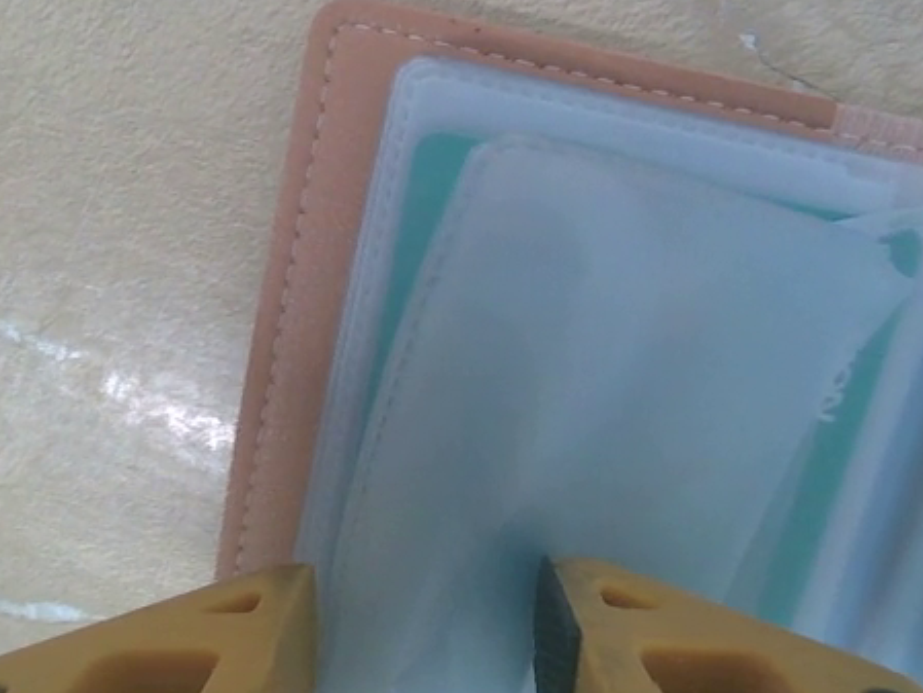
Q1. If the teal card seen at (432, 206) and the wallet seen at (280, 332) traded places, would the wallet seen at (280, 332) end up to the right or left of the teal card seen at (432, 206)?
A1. Right.

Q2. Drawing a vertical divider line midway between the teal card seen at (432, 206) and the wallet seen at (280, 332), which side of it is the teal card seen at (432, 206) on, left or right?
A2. Right.

